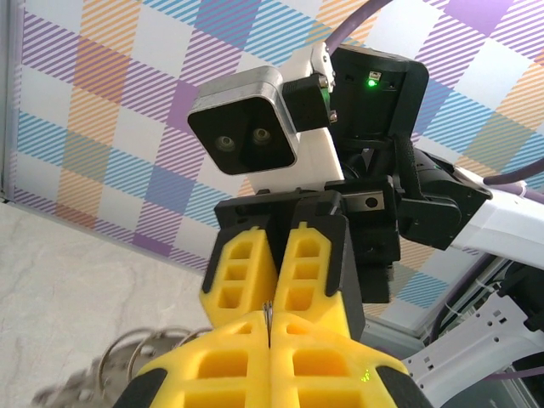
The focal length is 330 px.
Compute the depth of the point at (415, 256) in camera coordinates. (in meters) 0.731 m
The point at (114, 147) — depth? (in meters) 0.651 m
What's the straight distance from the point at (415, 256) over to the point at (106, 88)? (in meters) 0.708 m
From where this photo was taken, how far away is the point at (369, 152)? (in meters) 0.255 m
